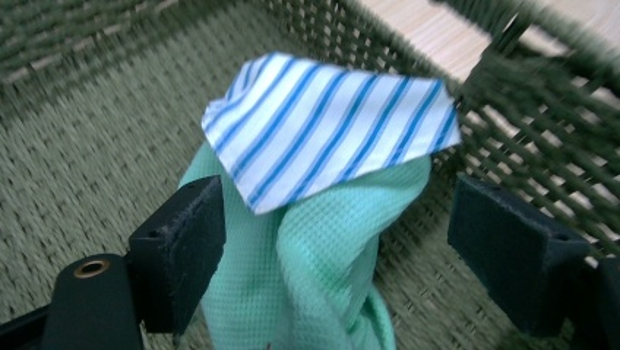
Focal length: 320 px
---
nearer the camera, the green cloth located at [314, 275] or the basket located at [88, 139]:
the green cloth
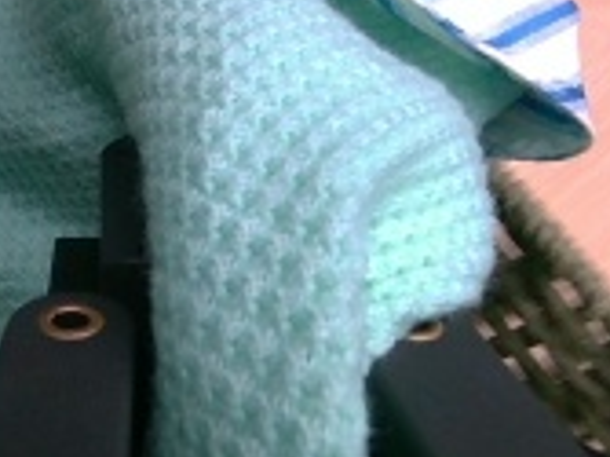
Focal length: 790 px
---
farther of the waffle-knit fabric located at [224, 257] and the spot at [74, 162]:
the spot at [74, 162]
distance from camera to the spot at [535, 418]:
2.7 inches
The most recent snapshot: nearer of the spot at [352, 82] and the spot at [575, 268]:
the spot at [352, 82]
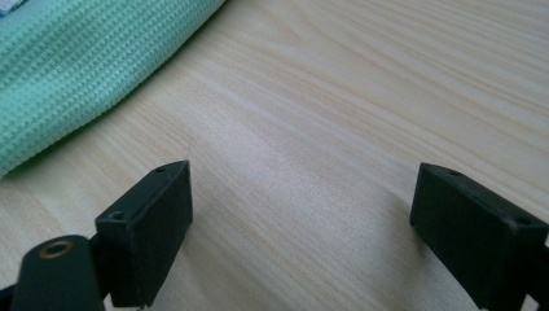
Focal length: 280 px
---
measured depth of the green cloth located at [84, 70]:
4.6 inches
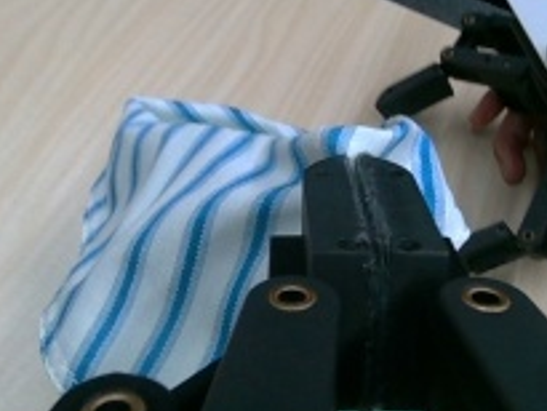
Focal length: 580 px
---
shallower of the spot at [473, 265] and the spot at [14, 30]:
the spot at [473, 265]
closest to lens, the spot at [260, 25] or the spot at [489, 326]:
the spot at [489, 326]
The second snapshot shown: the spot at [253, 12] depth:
3.3 inches
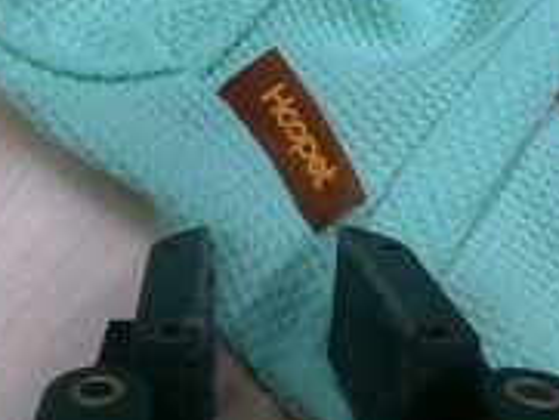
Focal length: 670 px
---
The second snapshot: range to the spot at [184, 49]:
3.2 inches
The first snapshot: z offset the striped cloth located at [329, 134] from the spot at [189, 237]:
2.7 inches
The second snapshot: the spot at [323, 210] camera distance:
2.9 inches
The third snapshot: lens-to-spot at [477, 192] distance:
2.7 inches
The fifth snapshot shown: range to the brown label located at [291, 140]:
4.0 inches
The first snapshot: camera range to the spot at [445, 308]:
6.7 inches
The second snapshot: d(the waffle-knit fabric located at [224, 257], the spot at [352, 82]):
0.9 inches
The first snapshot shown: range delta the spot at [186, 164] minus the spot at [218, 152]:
2.6 inches
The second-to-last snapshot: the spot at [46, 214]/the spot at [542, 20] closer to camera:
the spot at [542, 20]
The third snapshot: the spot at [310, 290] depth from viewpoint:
3.6 inches
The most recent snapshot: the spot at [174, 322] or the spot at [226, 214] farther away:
the spot at [226, 214]
